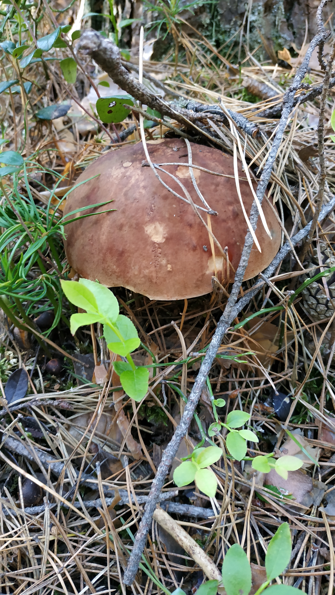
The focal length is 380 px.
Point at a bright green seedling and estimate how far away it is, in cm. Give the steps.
Location: (112, 330)
Endpoints: (80, 279), (145, 393)
Span in the image = √((145 − 80)² + (393 − 279)²) = 131 px
Real span ≈ 5.8 cm
Distance from the camera = focal length × real span / span in the image = 380 × 5.8 / 131 = 16.8 cm
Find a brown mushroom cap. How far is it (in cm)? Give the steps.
Location: (162, 222)
Endpoints: (65, 226), (278, 224)
Span in the image = √((278 − 65)² + (226 − 224)²) = 213 px
Real span ≈ 12.5 cm
Distance from the camera = focal length × real span / span in the image = 380 × 12.5 / 213 = 22.3 cm
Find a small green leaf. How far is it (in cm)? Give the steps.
Location: (278, 552)
Endpoints: (271, 580), (286, 522)
Span in the image = √((286 − 271)² + (580 − 522)²) = 60 px
Real span ≈ 2.5 cm
Distance from the camera = focal length × real span / span in the image = 380 × 2.5 / 60 = 15.8 cm
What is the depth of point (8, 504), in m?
0.212
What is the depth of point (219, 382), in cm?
25.0
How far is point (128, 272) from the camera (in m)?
0.217
